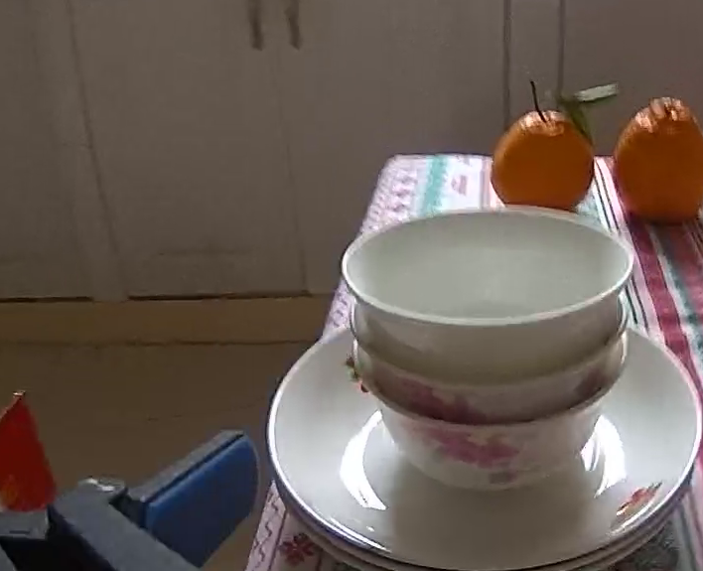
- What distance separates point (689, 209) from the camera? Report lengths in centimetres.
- around 51.9cm
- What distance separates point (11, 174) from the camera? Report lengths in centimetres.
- around 133.9cm
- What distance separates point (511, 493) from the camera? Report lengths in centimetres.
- around 28.5cm
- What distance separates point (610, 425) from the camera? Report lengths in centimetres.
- around 31.4cm
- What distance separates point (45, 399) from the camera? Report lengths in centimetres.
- around 136.1cm
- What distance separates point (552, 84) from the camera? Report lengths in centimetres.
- around 114.0cm
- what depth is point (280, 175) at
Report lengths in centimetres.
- around 127.7cm
